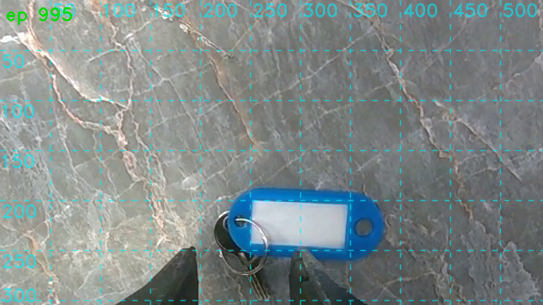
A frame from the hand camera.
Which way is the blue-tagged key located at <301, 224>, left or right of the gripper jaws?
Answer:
Right
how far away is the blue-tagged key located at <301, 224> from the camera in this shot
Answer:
15cm
